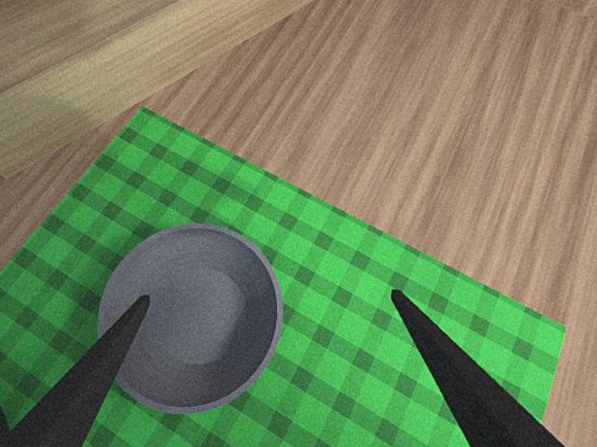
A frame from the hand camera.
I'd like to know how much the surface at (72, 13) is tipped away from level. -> ~0°
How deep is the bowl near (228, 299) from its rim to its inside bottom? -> ~2.7 centimeters
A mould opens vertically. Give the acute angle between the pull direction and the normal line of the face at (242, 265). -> ~56°
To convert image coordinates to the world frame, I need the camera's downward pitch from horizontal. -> ~70°
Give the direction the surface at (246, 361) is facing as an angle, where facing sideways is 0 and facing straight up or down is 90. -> ~32°
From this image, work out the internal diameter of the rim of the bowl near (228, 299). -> ~8.4 centimeters
